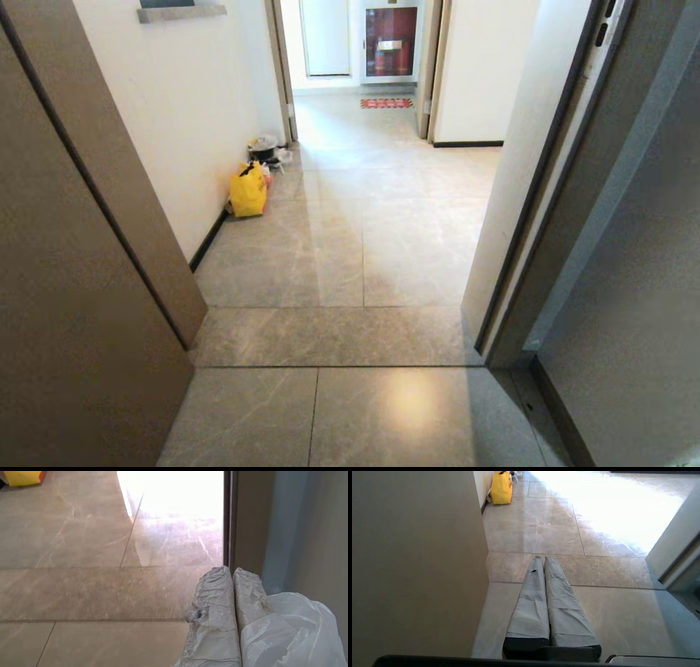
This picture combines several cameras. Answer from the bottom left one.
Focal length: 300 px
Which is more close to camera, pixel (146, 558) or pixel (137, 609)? Pixel (137, 609)
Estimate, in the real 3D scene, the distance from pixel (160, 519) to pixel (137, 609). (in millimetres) About 527 mm
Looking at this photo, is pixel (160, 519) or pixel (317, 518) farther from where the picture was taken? Pixel (160, 519)
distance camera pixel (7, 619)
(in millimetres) About 1028 mm
